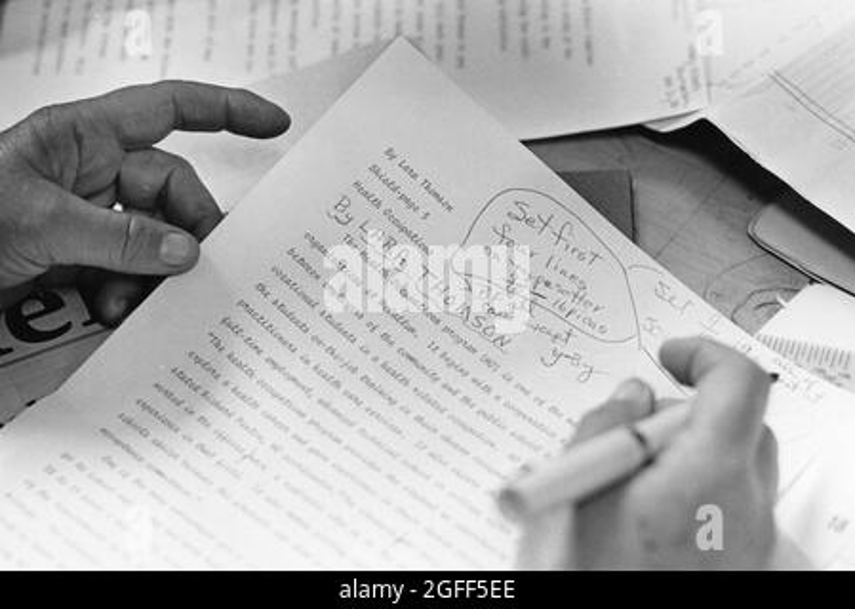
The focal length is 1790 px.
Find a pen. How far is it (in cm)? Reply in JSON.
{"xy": [595, 463], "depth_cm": 70.5}
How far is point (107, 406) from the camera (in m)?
0.81
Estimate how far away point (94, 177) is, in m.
0.88
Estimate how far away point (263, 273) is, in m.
0.84
